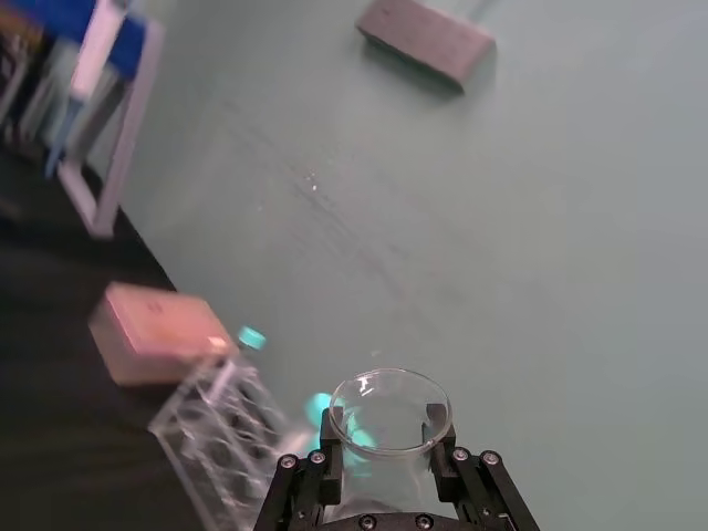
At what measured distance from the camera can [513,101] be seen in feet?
2.428

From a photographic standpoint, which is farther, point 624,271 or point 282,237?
point 282,237

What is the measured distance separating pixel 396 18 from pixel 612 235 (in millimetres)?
605

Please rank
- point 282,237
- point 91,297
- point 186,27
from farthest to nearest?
point 186,27 → point 282,237 → point 91,297

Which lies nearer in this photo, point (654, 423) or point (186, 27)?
point (654, 423)

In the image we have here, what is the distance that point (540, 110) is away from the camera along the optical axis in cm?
71.8

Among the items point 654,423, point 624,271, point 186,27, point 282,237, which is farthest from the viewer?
point 186,27

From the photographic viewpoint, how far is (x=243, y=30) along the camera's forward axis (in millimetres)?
1083

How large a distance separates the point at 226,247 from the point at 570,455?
72.9 centimetres

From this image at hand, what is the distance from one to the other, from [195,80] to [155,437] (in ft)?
3.277

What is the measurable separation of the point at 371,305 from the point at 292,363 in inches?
7.22

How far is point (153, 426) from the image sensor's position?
381 millimetres

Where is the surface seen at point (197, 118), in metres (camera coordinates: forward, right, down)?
(1.079, -0.387, -0.367)

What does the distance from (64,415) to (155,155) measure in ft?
3.040

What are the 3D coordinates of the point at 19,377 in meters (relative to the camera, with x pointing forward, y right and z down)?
(0.328, -0.254, 0.085)

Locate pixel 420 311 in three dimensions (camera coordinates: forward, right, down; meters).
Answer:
(0.719, 0.112, 0.074)

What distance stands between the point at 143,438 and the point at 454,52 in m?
0.799

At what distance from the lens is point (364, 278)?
77.7 centimetres

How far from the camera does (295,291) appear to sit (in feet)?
2.730

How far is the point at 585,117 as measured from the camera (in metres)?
0.679

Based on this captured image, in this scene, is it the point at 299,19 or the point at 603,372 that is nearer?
the point at 603,372

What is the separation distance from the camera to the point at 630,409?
1.858ft

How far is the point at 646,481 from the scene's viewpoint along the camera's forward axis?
54.2 centimetres
